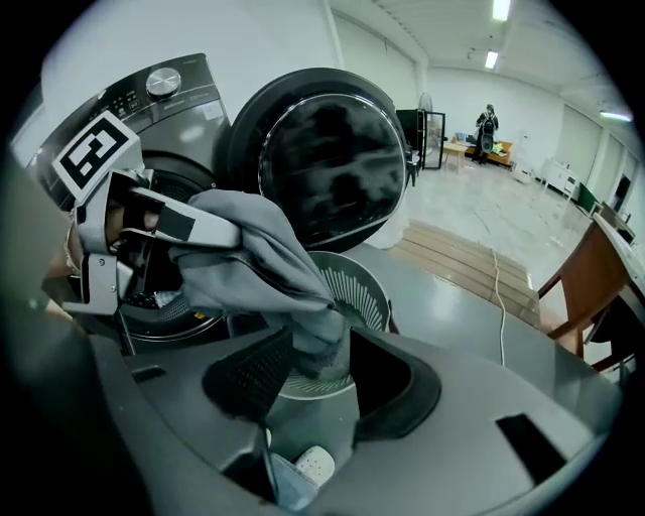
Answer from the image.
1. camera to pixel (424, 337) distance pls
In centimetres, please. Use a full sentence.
The depth of pixel (424, 337) is 44.3 cm.
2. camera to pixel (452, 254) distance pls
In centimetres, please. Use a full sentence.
The depth of pixel (452, 254) is 78.4 cm.
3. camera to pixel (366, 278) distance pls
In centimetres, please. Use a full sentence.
The depth of pixel (366, 278) is 34.7 cm.
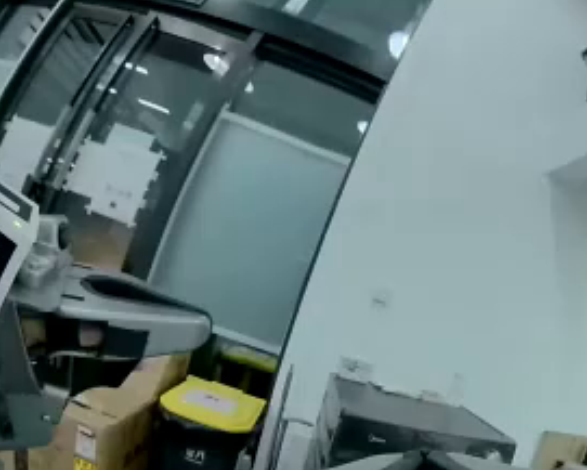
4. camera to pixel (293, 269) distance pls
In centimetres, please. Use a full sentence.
The depth of pixel (293, 269) is 198.9 cm.
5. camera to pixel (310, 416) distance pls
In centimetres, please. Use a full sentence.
The depth of pixel (310, 416) is 152.2 cm.
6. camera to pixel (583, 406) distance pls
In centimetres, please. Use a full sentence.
The depth of pixel (583, 406) is 142.4 cm.
